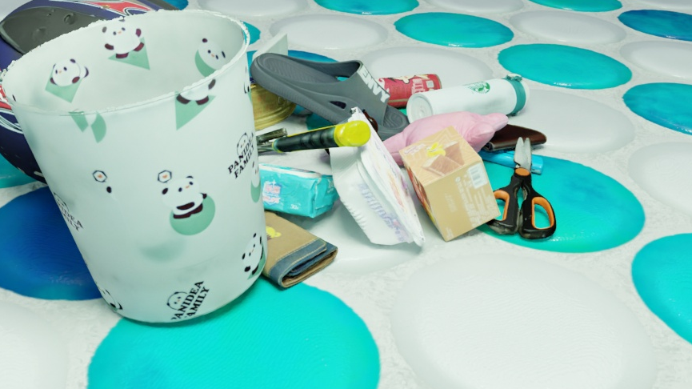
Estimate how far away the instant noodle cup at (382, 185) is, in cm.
89.8
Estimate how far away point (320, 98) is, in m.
1.088
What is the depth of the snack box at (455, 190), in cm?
90.7
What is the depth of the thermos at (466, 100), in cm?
119.0
